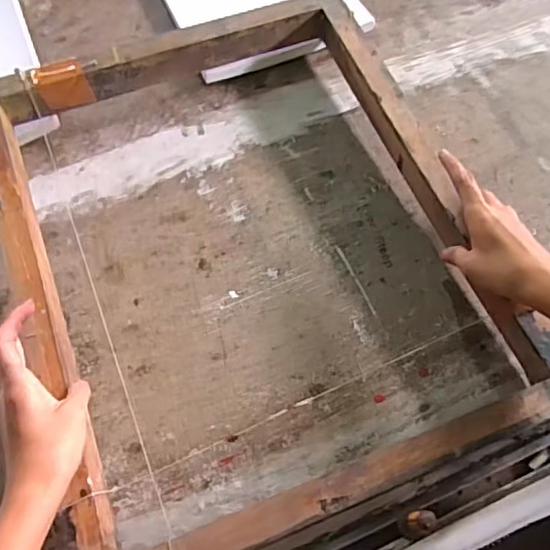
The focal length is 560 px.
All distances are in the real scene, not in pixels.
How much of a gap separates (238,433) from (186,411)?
0.050 metres

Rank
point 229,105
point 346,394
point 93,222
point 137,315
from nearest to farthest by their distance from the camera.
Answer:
1. point 346,394
2. point 137,315
3. point 93,222
4. point 229,105

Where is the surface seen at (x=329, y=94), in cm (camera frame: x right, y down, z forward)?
(6.3, -20.0, 64.2)

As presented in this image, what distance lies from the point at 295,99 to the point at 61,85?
0.805 feet

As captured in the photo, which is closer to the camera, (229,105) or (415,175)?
(415,175)

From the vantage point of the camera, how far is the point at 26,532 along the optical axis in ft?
1.139

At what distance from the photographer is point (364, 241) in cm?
54.9

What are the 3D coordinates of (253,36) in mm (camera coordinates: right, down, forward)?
(-22, -254, 620)

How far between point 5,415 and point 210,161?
326mm

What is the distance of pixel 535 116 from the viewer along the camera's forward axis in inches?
23.88

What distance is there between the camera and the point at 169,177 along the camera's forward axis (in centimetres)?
59.9

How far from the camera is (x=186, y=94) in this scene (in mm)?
643

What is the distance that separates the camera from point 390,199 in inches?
22.35

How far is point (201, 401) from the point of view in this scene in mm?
483

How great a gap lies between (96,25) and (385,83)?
0.381 metres

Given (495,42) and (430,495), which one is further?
(495,42)

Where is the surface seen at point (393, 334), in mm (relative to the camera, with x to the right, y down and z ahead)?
(108, 54, 500)

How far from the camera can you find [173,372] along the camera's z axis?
496 millimetres

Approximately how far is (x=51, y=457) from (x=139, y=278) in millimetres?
204

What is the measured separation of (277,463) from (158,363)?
13.7cm

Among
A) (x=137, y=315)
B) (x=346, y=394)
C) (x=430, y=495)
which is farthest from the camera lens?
(x=137, y=315)

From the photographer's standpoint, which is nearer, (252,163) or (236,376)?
(236,376)

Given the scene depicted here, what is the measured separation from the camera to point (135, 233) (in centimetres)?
56.9
